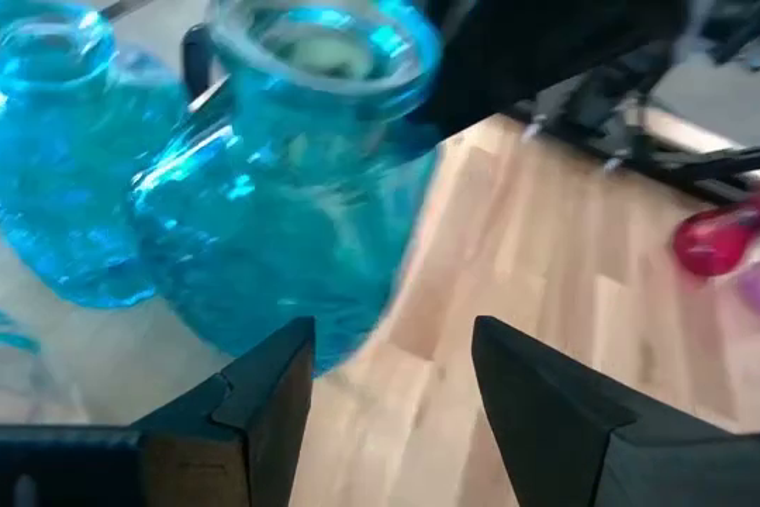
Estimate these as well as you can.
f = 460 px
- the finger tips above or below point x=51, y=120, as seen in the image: Below.
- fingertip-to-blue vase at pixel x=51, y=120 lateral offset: Left by 9.3 cm.
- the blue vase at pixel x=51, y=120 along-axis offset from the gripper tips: 3.0 cm.
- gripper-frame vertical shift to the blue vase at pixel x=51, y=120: Up by 4.8 cm.
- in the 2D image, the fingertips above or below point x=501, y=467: Above.
